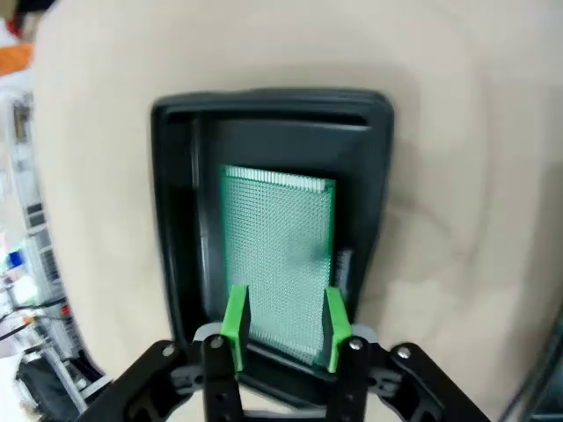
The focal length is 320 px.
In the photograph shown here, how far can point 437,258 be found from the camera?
146mm

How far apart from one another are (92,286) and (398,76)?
0.416 meters

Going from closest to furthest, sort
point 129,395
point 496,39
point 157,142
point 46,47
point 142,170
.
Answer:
point 129,395
point 496,39
point 157,142
point 142,170
point 46,47

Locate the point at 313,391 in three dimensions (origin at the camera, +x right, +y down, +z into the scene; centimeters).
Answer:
(2.2, 11.3, 18.6)

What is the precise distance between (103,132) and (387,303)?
0.279 metres

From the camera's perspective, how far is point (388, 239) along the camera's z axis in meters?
0.157

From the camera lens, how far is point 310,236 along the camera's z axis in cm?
17.7

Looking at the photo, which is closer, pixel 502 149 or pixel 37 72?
pixel 502 149

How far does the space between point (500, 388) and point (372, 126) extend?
177mm

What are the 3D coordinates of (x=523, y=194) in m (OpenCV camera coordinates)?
(0.113, -0.012, 0.116)

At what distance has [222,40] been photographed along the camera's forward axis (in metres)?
0.171

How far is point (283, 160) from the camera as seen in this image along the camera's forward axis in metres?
0.172

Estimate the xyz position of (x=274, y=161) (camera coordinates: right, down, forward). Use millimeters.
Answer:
(-3, -33, 175)

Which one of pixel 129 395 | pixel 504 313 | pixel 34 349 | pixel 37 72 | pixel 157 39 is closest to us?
pixel 129 395

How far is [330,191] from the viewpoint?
0.158 metres

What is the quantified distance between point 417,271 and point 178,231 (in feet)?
0.478

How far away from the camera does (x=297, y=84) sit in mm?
157

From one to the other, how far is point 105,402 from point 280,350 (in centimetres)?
15.6

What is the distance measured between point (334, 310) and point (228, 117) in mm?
123

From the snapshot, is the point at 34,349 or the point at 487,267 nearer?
the point at 487,267

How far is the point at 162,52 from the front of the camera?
0.198 metres

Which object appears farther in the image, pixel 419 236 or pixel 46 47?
pixel 46 47

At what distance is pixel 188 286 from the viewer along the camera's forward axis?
21.2 cm
